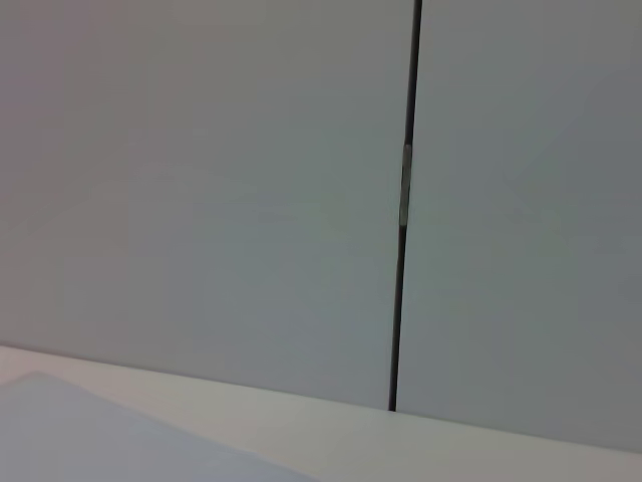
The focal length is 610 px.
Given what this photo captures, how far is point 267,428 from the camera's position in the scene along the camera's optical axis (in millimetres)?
364

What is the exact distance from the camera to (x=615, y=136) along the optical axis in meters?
0.30

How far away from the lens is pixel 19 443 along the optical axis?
0.34 metres

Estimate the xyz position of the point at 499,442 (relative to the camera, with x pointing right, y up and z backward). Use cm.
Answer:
(10.0, -11.7, -35.8)

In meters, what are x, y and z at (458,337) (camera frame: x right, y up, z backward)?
(0.077, -0.056, -0.359)

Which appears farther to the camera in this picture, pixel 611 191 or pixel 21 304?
pixel 21 304

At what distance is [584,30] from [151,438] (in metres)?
0.32

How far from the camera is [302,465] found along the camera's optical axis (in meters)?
0.33

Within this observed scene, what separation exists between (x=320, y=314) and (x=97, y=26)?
218 millimetres

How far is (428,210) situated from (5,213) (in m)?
0.29

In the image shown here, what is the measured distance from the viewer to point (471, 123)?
0.32 meters

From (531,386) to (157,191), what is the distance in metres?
0.26

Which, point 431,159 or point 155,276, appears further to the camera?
point 155,276

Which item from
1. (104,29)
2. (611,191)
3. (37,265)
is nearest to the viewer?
(611,191)

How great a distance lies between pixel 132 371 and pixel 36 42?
0.730 feet

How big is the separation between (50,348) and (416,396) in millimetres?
267

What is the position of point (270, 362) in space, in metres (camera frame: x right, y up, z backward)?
(-0.038, -0.079, -0.400)

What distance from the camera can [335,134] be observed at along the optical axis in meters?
0.34

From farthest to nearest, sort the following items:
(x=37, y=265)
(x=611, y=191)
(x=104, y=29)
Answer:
(x=37, y=265), (x=104, y=29), (x=611, y=191)

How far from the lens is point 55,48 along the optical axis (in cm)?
37.5

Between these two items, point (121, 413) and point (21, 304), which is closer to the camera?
point (121, 413)

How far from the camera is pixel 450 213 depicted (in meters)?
0.34

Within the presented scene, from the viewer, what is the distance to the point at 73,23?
1.204 feet
